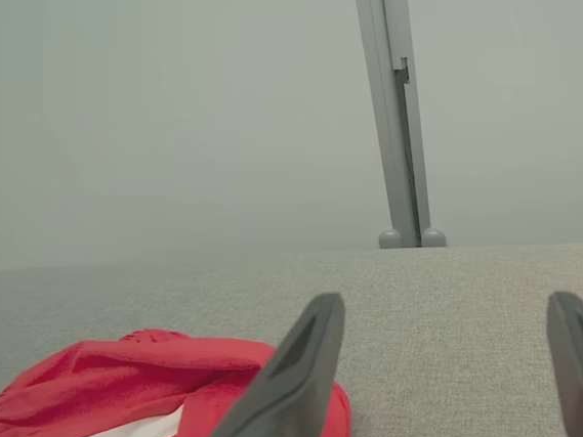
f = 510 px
The camera is separated from the garment at pixel (x=89, y=425) by 253 mm.
The spot at (x=47, y=50) is at a depth of 906 mm.
The spot at (x=227, y=11) appears at a camera distance of 779 mm.
The spot at (x=44, y=127) and the spot at (x=206, y=83) differ in depth, and the closer of them is the spot at (x=206, y=83).
